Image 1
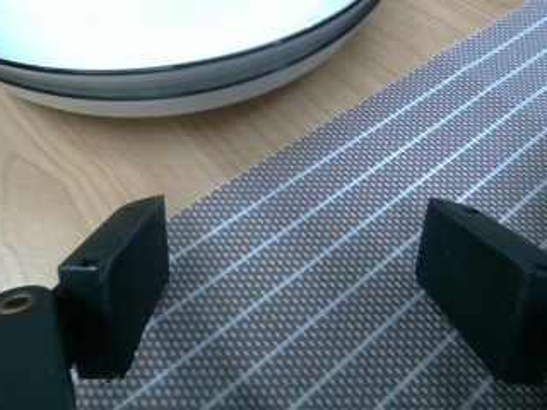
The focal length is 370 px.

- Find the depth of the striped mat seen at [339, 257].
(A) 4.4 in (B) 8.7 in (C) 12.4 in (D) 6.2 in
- (A)
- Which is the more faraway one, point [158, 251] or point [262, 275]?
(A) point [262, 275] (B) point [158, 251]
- (A)
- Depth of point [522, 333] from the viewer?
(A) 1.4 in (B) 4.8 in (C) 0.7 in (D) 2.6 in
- (D)
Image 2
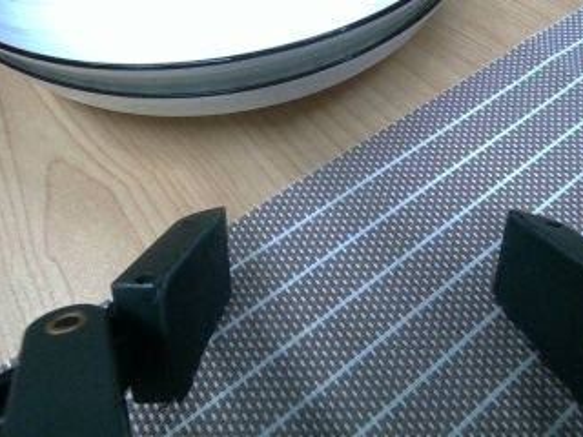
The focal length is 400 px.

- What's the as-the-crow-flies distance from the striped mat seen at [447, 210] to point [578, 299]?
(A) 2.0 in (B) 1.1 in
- (A)
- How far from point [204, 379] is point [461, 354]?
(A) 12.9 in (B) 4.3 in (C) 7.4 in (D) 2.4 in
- (D)
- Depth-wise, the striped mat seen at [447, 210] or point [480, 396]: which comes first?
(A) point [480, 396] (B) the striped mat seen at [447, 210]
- (A)
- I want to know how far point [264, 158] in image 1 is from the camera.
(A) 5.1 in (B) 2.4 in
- (A)
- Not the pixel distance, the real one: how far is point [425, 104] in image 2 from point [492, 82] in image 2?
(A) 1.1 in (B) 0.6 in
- (A)
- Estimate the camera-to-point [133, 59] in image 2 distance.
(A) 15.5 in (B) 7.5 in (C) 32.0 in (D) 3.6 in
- (D)
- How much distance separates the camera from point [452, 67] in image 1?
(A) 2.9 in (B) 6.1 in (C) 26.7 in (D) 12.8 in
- (B)
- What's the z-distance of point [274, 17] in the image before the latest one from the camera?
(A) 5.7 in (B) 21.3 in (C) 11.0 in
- (A)
